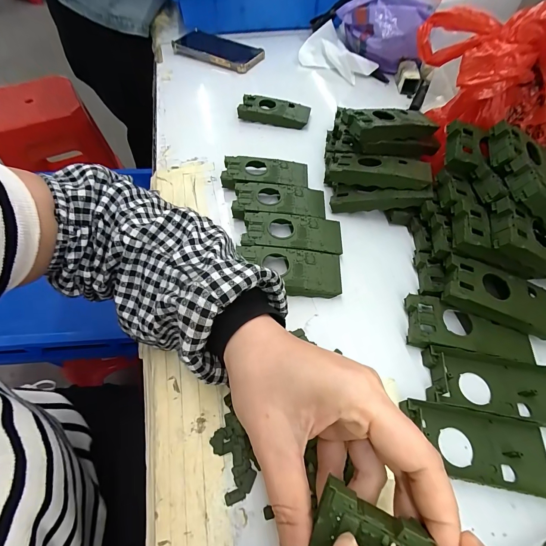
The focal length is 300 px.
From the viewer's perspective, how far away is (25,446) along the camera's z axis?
189 mm

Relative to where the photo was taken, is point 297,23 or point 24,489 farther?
point 297,23

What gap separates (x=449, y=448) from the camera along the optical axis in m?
0.225

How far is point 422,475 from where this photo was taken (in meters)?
0.128

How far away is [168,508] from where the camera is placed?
0.205 m

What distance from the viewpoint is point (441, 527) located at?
122 millimetres

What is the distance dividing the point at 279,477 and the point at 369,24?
64.0 cm

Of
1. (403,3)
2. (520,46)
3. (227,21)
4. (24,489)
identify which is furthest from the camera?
(227,21)

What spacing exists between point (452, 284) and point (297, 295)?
13.6 cm

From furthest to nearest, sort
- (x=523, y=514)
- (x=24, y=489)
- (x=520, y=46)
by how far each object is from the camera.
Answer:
(x=520, y=46)
(x=523, y=514)
(x=24, y=489)

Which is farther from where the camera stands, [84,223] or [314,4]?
[314,4]

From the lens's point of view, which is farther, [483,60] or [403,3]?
[403,3]

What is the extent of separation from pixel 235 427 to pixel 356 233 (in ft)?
0.750

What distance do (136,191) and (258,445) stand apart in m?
0.230

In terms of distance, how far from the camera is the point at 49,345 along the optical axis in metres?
0.471

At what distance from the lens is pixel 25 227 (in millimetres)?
200

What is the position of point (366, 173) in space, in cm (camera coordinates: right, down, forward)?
(10.1, -10.7, 32.3)

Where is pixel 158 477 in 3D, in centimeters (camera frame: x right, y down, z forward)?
(-8.1, 14.5, 21.4)

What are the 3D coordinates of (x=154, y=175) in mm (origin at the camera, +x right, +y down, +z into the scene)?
(-154, -127, 392)

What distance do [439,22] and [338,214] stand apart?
0.223 metres

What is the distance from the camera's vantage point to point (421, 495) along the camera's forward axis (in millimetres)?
128

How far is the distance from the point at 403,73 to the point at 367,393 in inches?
21.59

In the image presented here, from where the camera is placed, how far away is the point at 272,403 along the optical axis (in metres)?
0.150
